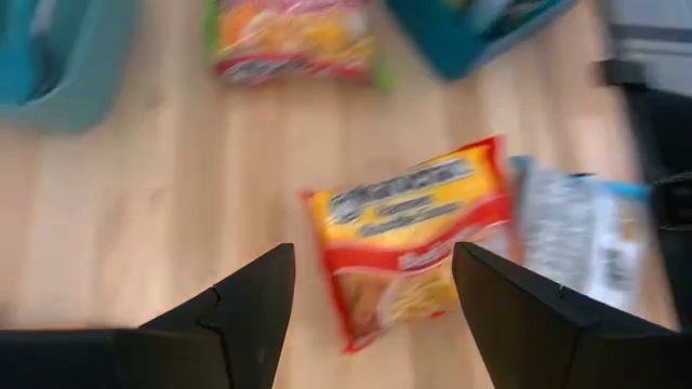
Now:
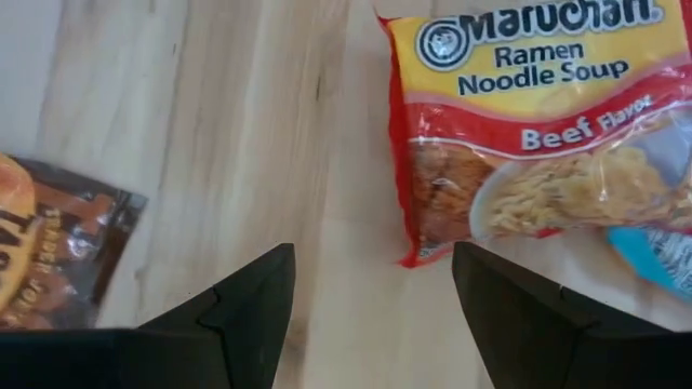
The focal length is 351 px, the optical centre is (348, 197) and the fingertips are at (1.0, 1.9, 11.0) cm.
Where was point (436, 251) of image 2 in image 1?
[367, 338]
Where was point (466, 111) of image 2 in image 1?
[365, 249]
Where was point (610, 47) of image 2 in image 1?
[444, 195]
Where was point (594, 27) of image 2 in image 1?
[432, 184]
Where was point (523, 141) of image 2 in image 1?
[404, 263]
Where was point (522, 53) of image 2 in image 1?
[393, 207]
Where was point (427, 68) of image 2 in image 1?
[337, 225]
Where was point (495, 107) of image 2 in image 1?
[382, 244]
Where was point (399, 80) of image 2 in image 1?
[322, 235]
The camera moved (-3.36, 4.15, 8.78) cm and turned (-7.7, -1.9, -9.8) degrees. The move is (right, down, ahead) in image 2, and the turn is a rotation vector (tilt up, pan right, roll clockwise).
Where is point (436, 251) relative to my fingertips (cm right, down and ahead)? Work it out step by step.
Same point in image 1: (367, 338)
Lens distortion: small
Without the rotation = (367, 338) rotated by (7.7, 1.9, 9.8) degrees = (358, 288)
Disparity in x = 358 - 436 = -78 px
Pixels from centre = 358 - 348 = 10 px
Depth = (focal length * move right - pixels from centre * move ahead) / disparity = (351 * (-3.36) - 10 * 8.78) / (-78) = (-1179.36 - 87.8) / (-78) = -1267.16 / (-78) = 16.2 cm
Right of the camera = (x - centre x) * depth / focal length = (436 - 348) * 16.2 / 351 = 4.1 cm
Down from the camera = (y - centre y) * depth / focal length = (251 - 197) * 16.2 / 351 = 2.5 cm
From the fingertips = (right, down, depth) - fingertips = (4.1, 2.5, 16.2) - (1.0, 1.9, 11.0) = (3.1, 0.6, 5.2) cm
Would the fingertips close on that exact spot? no
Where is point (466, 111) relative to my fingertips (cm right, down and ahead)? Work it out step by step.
Same point in image 1: (365, 249)
Lens distortion: small
Without the rotation = (365, 249) rotated by (7.7, 1.9, 9.8) degrees = (371, 205)
Disparity in x = 371 - 466 = -95 px
Pixels from centre = 371 - 348 = 23 px
Depth = (focal length * move right - pixels from centre * move ahead) / disparity = (351 * (-3.36) - 23 * 8.78) / (-95) = (-1179.36 - 201.94) / (-95) = -1381.3 / (-95) = 14.5 cm
Right of the camera = (x - centre x) * depth / focal length = (466 - 348) * 14.5 / 351 = 4.9 cm
Down from the camera = (y - centre y) * depth / focal length = (111 - 197) * 14.5 / 351 = -3.6 cm
From the fingertips = (right, down, depth) - fingertips = (4.9, -3.6, 14.5) - (1.0, 1.9, 11.0) = (3.9, -5.5, 3.5) cm
Would the fingertips close on that exact spot? no
